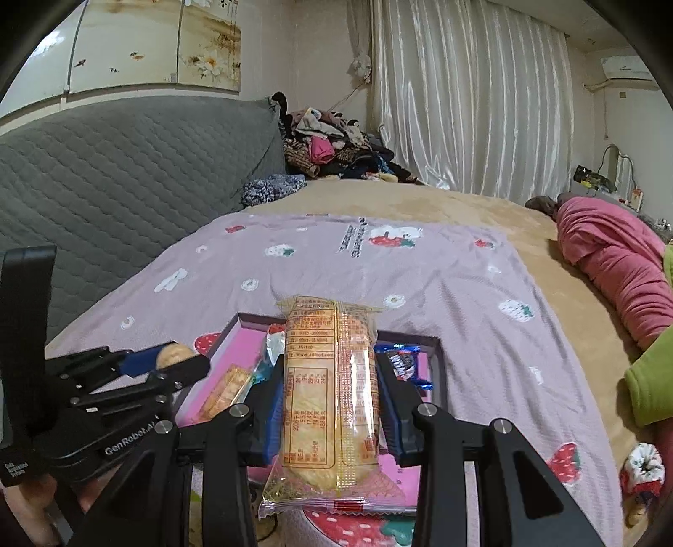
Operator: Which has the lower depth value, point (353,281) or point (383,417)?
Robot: Point (383,417)
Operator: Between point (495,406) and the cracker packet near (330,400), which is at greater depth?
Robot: Point (495,406)
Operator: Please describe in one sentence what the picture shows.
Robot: Black gripper jaws are positioned around a clear-wrapped packet of baked food above a shallow tray of snacks on a bed, with a pile of clothes and a curtain in the background.
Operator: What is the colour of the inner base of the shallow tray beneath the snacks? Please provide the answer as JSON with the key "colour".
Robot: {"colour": "pink"}
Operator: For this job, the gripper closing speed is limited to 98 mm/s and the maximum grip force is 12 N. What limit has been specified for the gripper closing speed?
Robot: 98 mm/s
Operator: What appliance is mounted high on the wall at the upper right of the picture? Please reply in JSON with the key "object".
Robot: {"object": "air conditioner"}
